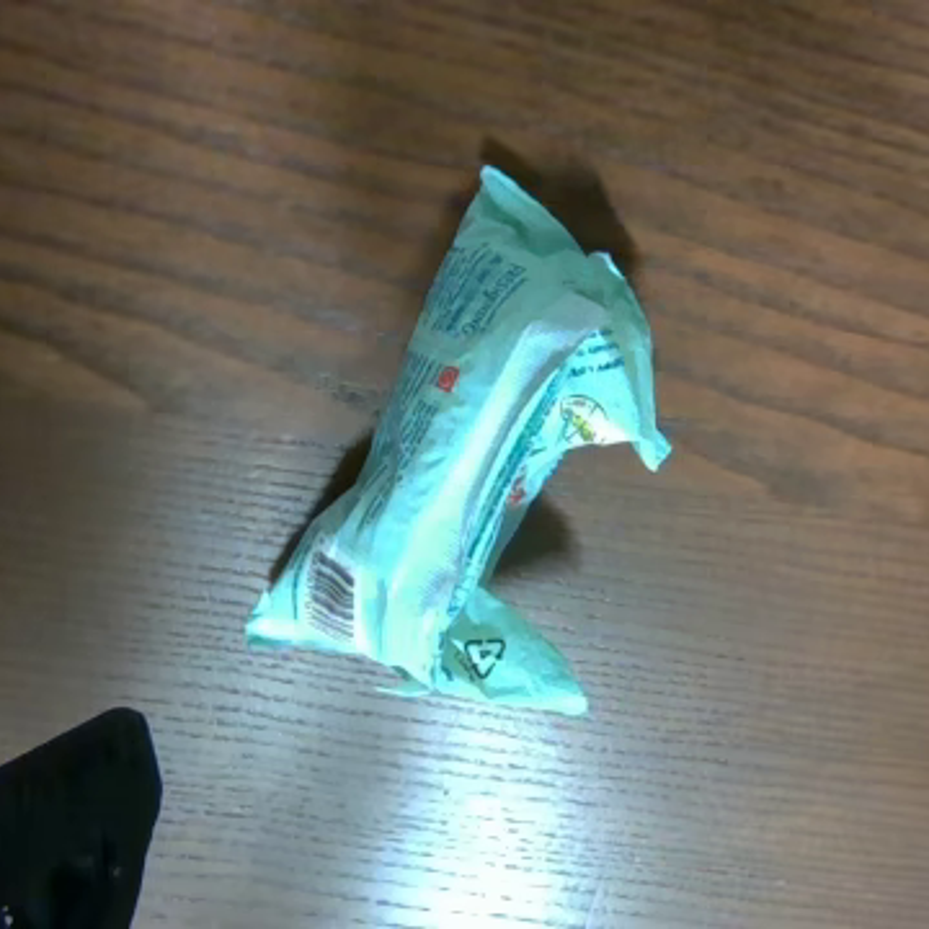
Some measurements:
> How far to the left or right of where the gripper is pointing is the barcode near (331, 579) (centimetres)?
Around 4.6 cm to the left.
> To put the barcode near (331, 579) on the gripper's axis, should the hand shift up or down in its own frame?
Shift down.
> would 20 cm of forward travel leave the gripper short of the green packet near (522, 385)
No
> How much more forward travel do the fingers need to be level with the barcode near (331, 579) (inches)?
About 3.2 in, forward only.
